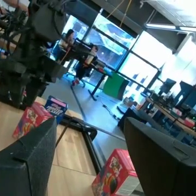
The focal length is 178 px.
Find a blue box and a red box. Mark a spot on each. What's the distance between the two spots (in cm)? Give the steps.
Blue box: at (54, 106), depth ≈ 59.1 cm
Red box: at (32, 120), depth ≈ 47.6 cm
Difference in the image plane ≈ 5.3 cm
Depth difference = 59.1 - 47.6 = 11.5 cm
Total distance = sqrt(difference in the image plane^2 + depth difference^2) = sqrt(5.3^2 + 11.5^2) = 12.7 cm
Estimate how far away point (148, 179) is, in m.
0.079
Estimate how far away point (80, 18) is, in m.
4.501
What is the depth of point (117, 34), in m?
4.704
